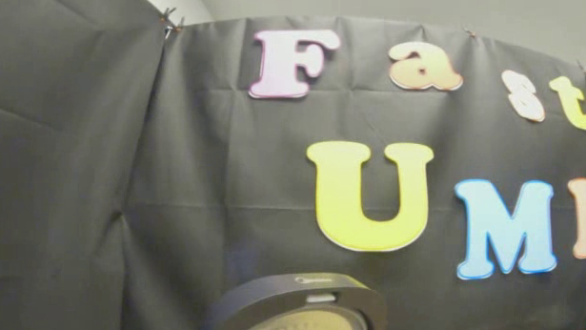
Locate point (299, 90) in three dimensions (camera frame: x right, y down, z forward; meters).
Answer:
(0.023, -0.275, 0.953)

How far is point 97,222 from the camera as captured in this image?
27.33 inches

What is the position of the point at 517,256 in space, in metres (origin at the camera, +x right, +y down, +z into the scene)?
(0.679, 0.271, 0.687)

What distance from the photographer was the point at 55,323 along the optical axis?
1.500ft

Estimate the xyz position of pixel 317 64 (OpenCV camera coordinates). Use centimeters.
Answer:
(8.6, -39.3, 99.0)

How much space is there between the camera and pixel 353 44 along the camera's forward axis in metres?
1.03

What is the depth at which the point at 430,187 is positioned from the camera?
0.80 meters

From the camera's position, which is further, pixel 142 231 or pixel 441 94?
pixel 441 94

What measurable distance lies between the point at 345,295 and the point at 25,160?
731 millimetres

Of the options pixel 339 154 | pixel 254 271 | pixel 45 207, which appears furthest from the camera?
pixel 339 154

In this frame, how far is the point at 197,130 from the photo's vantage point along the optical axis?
36.38 inches

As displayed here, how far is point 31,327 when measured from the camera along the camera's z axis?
38.9 centimetres

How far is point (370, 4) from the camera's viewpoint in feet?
7.92

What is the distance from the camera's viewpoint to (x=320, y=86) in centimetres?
95.9

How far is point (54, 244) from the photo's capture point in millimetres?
541

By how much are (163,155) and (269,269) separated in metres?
0.50

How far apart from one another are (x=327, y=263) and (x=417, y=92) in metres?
0.68

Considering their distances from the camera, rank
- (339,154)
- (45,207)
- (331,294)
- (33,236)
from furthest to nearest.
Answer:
(339,154)
(45,207)
(33,236)
(331,294)

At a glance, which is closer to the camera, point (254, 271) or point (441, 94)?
point (254, 271)

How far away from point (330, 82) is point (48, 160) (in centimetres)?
86.1

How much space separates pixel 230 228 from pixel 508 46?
1.42 meters

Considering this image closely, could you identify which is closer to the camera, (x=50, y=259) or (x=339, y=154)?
(x=50, y=259)

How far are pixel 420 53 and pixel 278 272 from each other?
3.182ft
